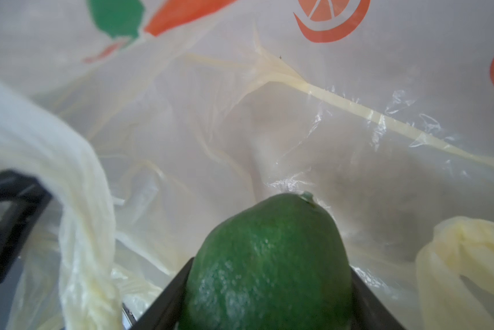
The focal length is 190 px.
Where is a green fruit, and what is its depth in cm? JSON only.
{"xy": [268, 278], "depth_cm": 5.7}
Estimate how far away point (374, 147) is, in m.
0.188
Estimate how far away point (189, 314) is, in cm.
6.3
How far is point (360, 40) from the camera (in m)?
0.210
